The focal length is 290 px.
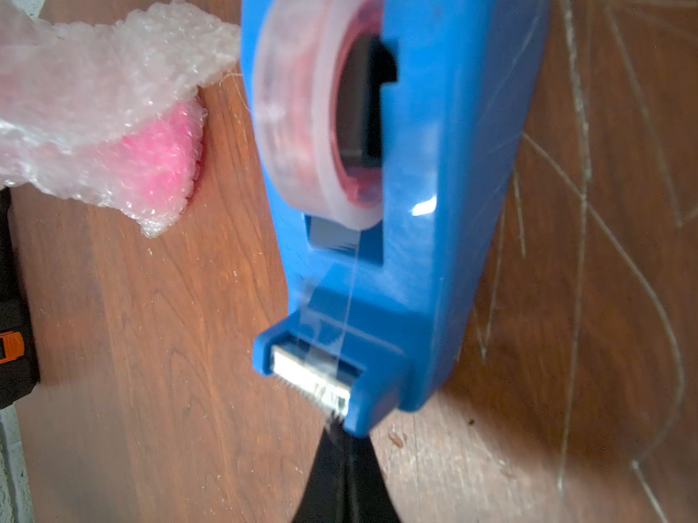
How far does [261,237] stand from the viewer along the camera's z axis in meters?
0.13

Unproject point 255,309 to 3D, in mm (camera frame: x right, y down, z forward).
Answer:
(-46, 21, 142)

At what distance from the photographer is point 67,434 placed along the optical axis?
35.1 cm

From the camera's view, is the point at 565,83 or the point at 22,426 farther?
the point at 22,426

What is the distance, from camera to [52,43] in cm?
11.5

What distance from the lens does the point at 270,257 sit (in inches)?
5.21

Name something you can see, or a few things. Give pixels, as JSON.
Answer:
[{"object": "pink wine glass", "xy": [155, 159]}, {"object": "blue tape dispenser", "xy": [418, 226]}]

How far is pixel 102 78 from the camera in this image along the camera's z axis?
112 mm

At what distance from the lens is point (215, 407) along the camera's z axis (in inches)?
6.72

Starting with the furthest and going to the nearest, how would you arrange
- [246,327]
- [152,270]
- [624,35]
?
1. [152,270]
2. [246,327]
3. [624,35]

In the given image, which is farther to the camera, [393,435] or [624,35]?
[393,435]

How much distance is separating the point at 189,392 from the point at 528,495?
0.602 feet

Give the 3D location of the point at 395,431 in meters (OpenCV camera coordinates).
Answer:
(0.017, 0.057, 0.107)

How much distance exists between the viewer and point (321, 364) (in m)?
0.07

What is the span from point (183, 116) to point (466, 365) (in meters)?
0.15

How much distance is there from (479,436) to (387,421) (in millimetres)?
31

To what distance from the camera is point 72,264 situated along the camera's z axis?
0.28m

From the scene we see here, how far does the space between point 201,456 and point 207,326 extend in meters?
0.09
